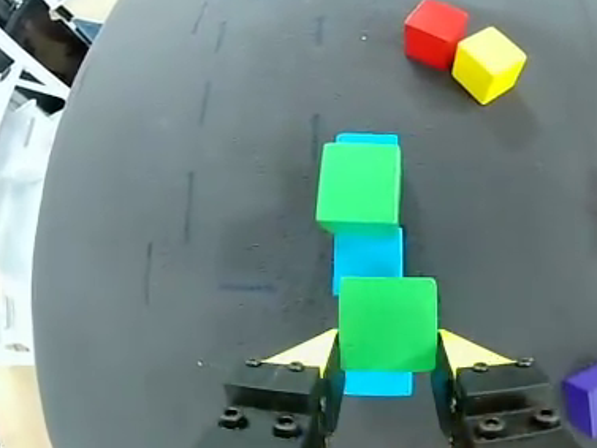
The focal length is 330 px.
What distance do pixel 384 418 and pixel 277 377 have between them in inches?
4.03

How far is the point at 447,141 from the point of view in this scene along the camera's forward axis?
170 millimetres

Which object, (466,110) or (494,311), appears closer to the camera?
(494,311)

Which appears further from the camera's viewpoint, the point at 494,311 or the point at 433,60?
the point at 433,60

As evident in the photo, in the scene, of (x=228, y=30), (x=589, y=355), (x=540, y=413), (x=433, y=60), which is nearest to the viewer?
(x=540, y=413)

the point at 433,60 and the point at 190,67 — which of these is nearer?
the point at 433,60

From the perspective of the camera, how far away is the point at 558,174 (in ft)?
0.479

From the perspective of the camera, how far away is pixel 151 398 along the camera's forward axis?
191mm

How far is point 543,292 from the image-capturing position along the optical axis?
0.451 ft

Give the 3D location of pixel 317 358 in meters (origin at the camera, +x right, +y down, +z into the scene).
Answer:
(0.004, 0.039, 0.092)

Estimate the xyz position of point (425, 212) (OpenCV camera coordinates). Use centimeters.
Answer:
(6.6, -0.6, 16.6)

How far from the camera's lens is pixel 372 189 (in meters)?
0.116

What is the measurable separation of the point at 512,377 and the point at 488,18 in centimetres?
23.7

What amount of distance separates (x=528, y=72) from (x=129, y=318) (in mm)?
318

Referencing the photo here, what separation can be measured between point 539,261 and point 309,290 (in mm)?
125

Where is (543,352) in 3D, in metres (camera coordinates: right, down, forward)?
(0.123, 0.072, 0.131)

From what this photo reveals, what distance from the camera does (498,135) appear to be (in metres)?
0.162

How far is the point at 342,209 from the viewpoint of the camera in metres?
0.117

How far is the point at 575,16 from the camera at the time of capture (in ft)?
0.521

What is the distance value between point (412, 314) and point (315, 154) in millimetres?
119

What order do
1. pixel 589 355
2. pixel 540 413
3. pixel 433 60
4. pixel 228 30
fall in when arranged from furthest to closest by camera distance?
pixel 228 30, pixel 433 60, pixel 589 355, pixel 540 413

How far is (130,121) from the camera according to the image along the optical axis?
24.7 centimetres
